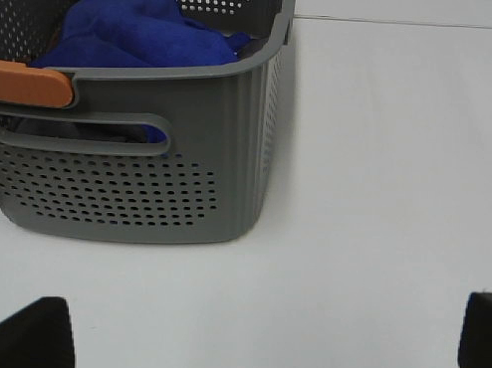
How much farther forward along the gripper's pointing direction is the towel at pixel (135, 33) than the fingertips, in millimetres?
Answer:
397 mm.
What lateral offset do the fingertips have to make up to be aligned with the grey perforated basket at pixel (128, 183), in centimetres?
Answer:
9.8 cm to the left.
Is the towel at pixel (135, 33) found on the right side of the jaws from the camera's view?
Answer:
No.
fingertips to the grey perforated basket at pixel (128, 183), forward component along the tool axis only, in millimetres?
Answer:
245 mm.
